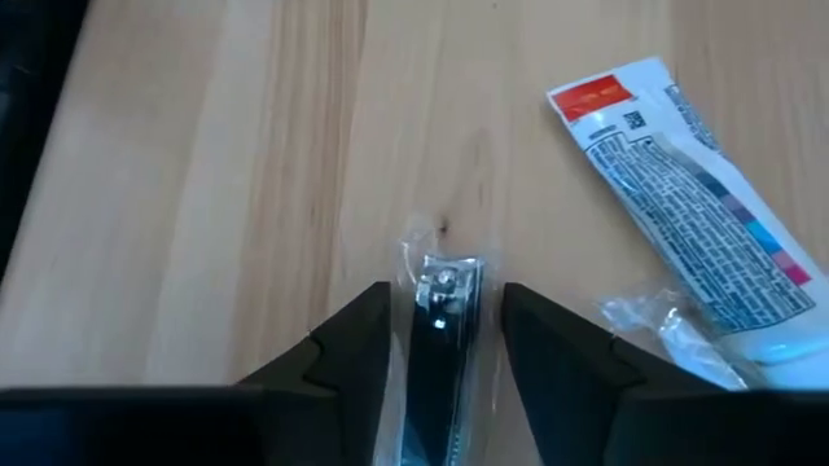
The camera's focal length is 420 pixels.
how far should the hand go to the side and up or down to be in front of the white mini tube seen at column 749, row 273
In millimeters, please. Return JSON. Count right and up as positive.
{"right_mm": 62, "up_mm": 16}
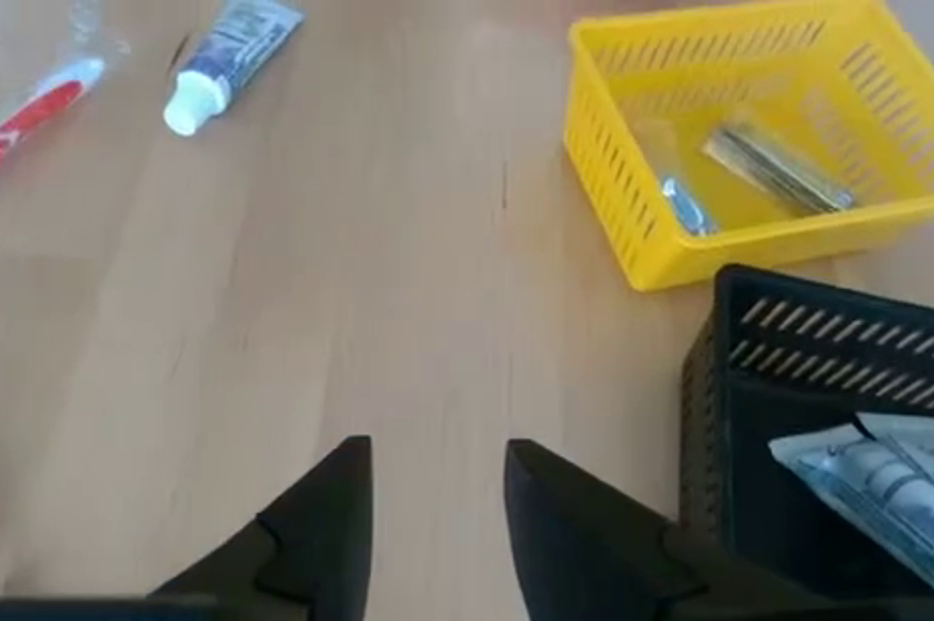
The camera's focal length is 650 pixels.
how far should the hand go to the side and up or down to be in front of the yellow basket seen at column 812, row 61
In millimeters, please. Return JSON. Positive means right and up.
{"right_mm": 194, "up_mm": 81}
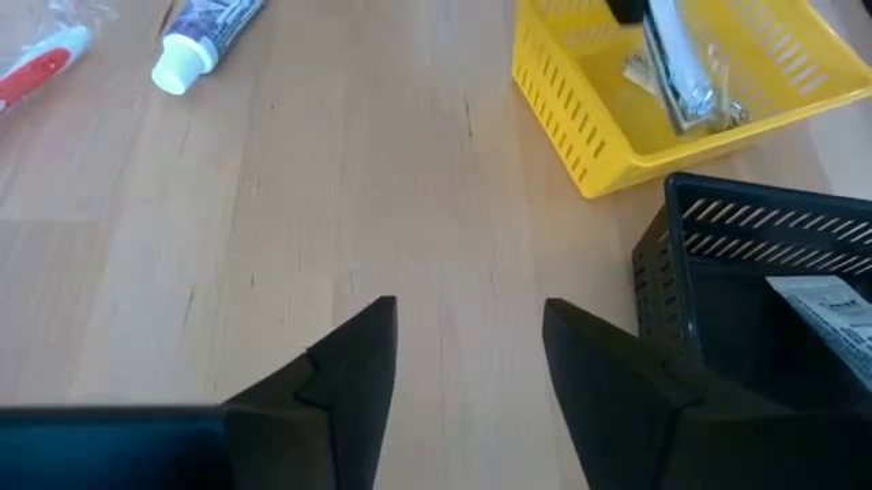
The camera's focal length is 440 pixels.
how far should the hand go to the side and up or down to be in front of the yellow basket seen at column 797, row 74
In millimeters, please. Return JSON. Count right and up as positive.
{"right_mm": 188, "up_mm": 59}
